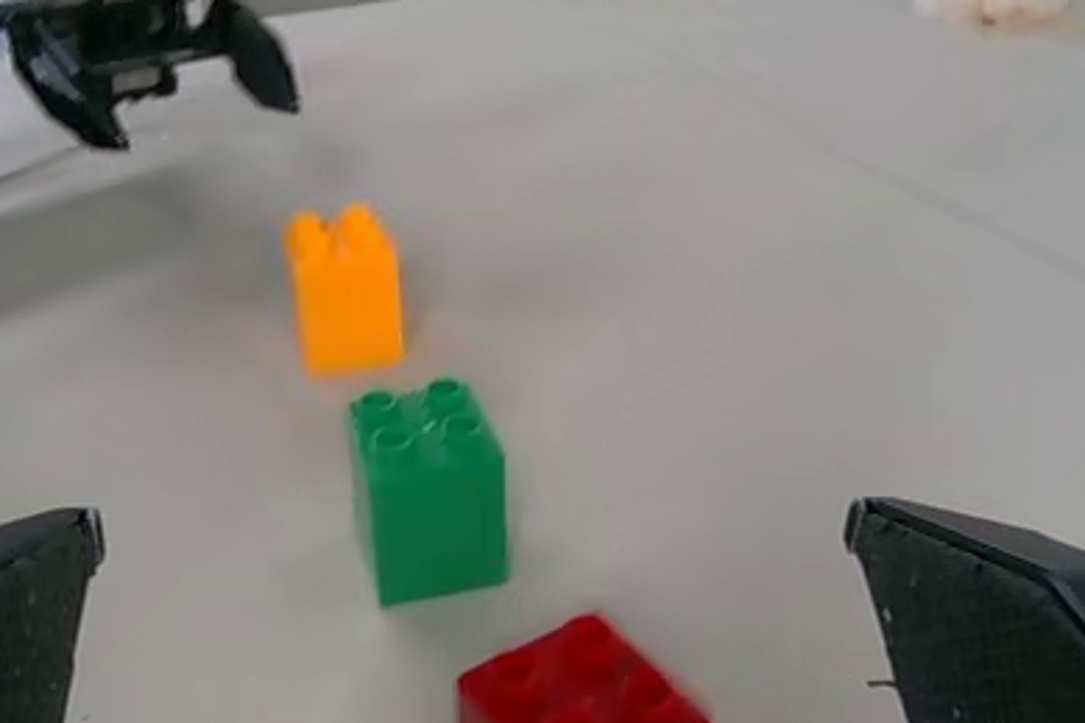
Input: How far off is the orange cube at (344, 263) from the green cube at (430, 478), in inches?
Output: Approximately 4.3 inches.
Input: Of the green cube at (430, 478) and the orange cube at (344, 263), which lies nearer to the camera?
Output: Looks like the green cube.
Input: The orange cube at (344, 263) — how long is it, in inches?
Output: Somewhere around 1.8 inches.
